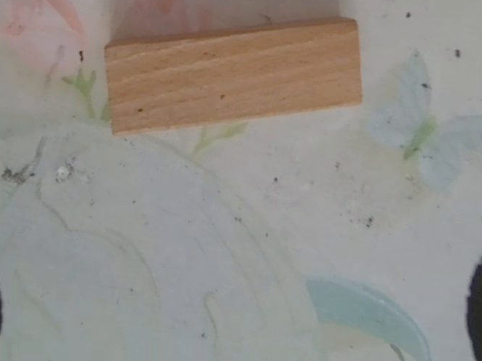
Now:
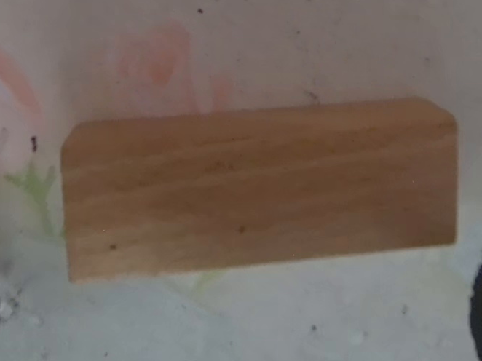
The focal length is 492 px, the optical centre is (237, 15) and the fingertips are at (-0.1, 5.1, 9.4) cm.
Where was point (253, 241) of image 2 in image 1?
[230, 104]
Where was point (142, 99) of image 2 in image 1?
[152, 23]
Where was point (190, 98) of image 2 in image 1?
[184, 22]
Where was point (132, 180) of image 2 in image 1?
[150, 66]
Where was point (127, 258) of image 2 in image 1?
[149, 117]
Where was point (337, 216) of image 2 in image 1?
[283, 86]
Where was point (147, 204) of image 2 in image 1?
[160, 81]
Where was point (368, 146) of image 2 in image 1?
[300, 39]
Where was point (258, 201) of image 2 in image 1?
[232, 78]
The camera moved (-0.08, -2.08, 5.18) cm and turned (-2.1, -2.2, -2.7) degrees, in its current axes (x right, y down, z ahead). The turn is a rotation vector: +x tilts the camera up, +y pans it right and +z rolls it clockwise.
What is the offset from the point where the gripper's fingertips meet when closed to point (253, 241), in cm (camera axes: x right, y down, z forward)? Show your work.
In image 1: (230, 104)
Lens distortion: small
Without the rotation = (230, 104) rotated by (2.1, 2.2, 2.7) degrees = (245, 86)
Shift in y = 86 - 241 = -155 px
Pixels from centre = 86 - 15 = 71 px
Depth = (focal length × move down - pixels from centre × move ahead) / shift = (492 × (-2.08) - 71 × 5.18) / (-155) = (-1023.36 - 367.78) / (-155) = -1391.14 / (-155) = 9.0 cm
Right of the camera ≈ 0.3 cm
Down from the camera ≈ 3.9 cm
From the fingertips = (right, down, depth) - fingertips = (0.3, 3.9, 9.0) - (-0.1, 5.1, 9.4) = (0.4, -1.2, -0.4) cm
Is that point where the fingertips would close? maybe
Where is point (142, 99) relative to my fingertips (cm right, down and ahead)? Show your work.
In image 1: (152, 23)
Lens distortion: small
Without the rotation = (152, 23) rotated by (2.1, 2.2, 2.7) degrees = (171, 1)
Shift in y = 1 - 99 = -98 px
Pixels from centre = 1 - 15 = -14 px
Depth = (focal length × move down - pixels from centre × move ahead) / shift = (492 × (-2.08) - (-14) × 5.18) / (-98) = (-1023.36 - (-72.52)) / (-98) = -950.84 / (-98) = 9.7 cm
Right of the camera ≈ -1.9 cm
Down from the camera ≈ 1.5 cm
From the fingertips = (right, down, depth) - fingertips = (-1.9, 1.5, 9.7) - (-0.1, 5.1, 9.4) = (-1.8, -3.6, 0.3) cm
Is that point where the fingertips would close? no
